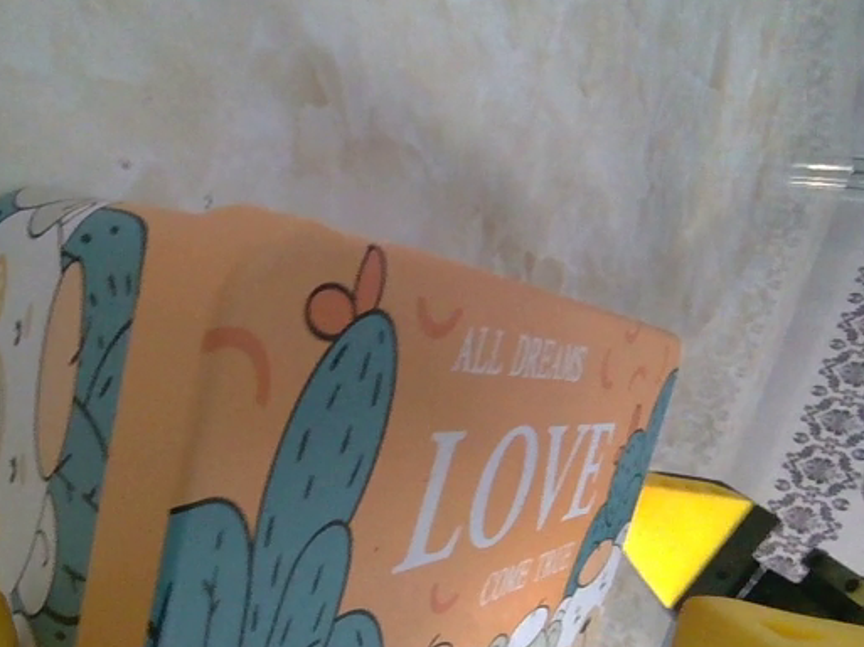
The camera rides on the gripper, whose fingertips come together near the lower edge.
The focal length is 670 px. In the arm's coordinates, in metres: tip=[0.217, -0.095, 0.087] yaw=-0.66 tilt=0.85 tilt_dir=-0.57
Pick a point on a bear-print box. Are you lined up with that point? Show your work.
Bear-print box: pixel (290, 481)
Going straight down, the gripper lands at: (329, 617)
Gap right in the image ≈ -0.006 m
Gap up in the image ≈ 0.026 m
Image right, in the arm's axes = (cos(yaw), sin(yaw)) = (cos(-0.66), sin(-0.66)) = (0.790, -0.613)
Image up, in the arm's axes = (-sin(yaw), cos(yaw)) = (0.613, 0.790)
Move = gap right × image right + gap up × image up = -0.006 × (0.790, -0.613) + 0.026 × (0.613, 0.790) = (0.011, 0.024) m
Target = tip + move = (0.217, -0.095) + (0.011, 0.024) = (0.228, -0.071) m
Distance to move = √(0.011² + 0.024²) = 0.026 m
Lined up (within 0.02 m)? 0.026 ≥ 0.02, so no
